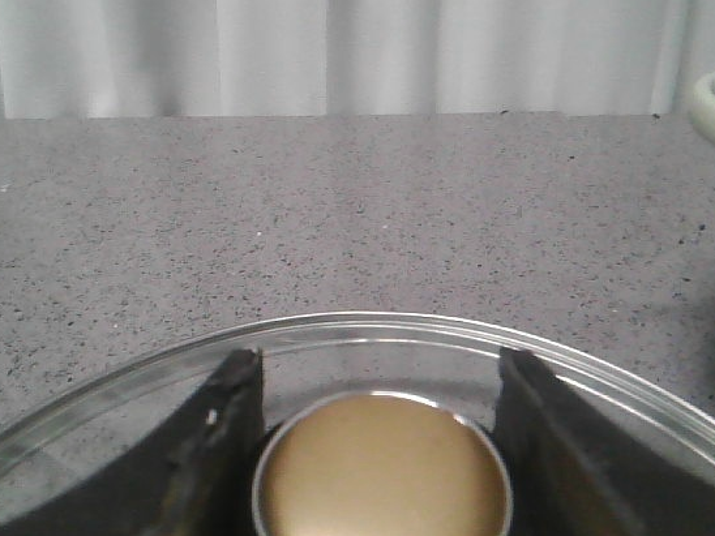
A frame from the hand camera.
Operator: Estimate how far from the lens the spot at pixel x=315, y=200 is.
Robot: Somewhere near 41.7 centimetres.
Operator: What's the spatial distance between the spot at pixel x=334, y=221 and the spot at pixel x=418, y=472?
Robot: Just about 30.3 centimetres.
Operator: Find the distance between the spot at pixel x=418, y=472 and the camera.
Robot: The spot at pixel x=418, y=472 sits about 9.5 centimetres away.
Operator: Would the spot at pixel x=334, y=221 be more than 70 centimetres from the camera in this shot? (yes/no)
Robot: No.
